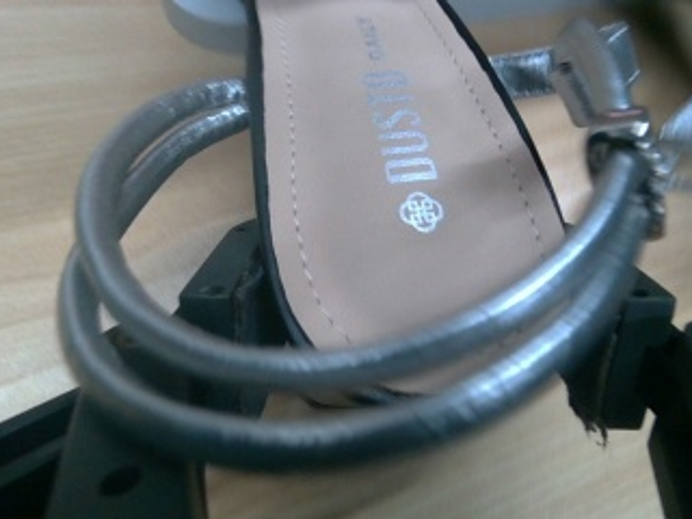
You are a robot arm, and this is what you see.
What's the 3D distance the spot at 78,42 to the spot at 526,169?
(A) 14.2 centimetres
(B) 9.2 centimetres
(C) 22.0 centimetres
(A) 14.2 centimetres
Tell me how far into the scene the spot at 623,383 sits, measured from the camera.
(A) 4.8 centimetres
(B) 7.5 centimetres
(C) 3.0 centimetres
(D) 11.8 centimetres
(B) 7.5 centimetres
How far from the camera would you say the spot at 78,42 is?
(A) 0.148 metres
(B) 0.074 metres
(A) 0.148 metres
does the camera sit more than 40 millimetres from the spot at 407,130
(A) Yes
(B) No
(A) Yes
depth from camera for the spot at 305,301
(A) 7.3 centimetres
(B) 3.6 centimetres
(A) 7.3 centimetres
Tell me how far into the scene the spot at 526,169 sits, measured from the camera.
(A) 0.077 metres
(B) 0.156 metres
(A) 0.077 metres
